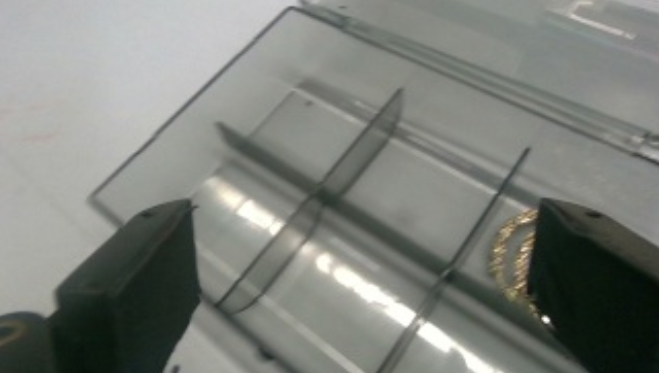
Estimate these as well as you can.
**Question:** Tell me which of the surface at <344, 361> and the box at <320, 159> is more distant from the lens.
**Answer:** The box at <320, 159>.

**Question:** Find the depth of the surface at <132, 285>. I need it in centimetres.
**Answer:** Approximately 6.7 centimetres.

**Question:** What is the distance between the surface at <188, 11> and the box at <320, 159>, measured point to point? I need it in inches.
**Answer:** Approximately 5.8 inches.

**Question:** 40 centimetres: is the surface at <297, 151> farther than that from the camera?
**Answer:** Nope.

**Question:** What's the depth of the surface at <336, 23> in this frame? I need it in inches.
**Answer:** Approximately 7.9 inches.

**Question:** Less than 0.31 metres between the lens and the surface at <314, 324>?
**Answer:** Yep.

